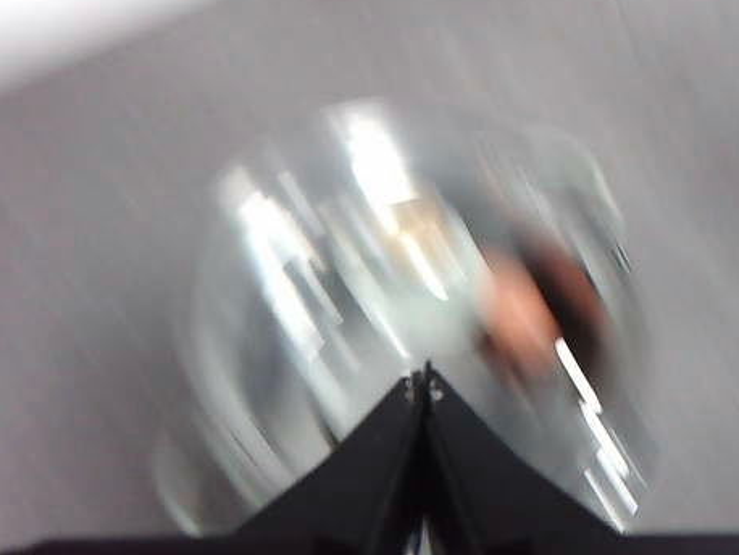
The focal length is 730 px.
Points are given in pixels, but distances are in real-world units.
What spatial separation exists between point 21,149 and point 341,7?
1.146 ft

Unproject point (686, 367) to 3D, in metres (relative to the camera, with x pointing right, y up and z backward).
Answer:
(0.229, -0.065, -0.518)

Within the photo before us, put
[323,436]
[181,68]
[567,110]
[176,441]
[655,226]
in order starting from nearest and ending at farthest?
[323,436], [176,441], [655,226], [567,110], [181,68]

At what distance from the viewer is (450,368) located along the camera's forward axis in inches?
19.86

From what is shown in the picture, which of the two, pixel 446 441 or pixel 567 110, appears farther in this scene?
pixel 567 110

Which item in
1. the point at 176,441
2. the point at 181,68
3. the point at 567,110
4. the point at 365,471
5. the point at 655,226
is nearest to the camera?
the point at 365,471

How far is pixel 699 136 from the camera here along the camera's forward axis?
0.66 m

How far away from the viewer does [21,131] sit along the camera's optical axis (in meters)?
0.72

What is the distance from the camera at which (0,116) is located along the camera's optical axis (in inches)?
28.80

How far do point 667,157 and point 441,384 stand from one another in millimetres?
590

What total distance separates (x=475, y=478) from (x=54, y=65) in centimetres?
79.5

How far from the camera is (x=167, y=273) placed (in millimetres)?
609

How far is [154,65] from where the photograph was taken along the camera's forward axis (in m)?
0.76

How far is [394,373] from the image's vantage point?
0.49 m

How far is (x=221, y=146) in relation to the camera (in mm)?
687

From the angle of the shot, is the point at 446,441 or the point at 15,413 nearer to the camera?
the point at 446,441

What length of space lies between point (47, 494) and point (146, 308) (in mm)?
150

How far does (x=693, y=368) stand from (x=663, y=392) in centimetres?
3.1

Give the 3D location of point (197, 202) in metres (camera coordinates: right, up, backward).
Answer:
(-0.150, 0.066, -0.652)

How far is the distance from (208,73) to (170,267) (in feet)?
0.78

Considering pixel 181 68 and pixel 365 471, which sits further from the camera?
pixel 181 68

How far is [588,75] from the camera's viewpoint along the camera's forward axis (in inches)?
28.10

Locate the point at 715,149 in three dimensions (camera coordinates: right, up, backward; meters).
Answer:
(0.316, 0.117, -0.647)
